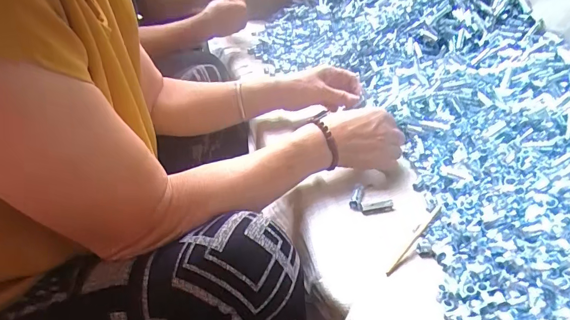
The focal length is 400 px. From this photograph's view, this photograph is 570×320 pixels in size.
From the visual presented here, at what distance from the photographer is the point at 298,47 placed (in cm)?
97.8

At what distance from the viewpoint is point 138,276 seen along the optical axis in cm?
34.3

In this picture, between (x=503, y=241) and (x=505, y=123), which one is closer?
(x=503, y=241)

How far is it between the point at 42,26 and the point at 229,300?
23.7cm

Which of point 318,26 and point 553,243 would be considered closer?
point 553,243

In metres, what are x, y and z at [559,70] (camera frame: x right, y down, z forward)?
(0.435, -0.141, 0.635)

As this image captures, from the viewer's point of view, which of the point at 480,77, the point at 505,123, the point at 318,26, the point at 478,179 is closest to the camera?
the point at 478,179

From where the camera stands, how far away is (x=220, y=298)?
32.3 centimetres

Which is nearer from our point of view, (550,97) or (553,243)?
(553,243)

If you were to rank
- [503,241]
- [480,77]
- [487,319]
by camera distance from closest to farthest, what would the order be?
[487,319] < [503,241] < [480,77]

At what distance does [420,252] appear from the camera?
403 millimetres

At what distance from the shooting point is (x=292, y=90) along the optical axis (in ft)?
1.969

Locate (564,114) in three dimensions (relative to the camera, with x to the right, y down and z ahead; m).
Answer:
(0.373, -0.060, 0.535)

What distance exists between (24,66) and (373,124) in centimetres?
35.8

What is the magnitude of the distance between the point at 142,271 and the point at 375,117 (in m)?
0.311

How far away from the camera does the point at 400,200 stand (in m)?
0.478

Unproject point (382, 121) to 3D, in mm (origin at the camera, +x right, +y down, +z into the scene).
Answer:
(120, -48, 493)

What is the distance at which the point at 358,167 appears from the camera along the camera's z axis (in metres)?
0.508

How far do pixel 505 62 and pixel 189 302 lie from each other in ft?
2.136

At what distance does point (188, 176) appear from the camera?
40.0cm

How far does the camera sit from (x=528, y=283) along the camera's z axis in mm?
333

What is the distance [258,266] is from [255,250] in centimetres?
1.4

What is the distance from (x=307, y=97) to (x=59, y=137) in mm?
374
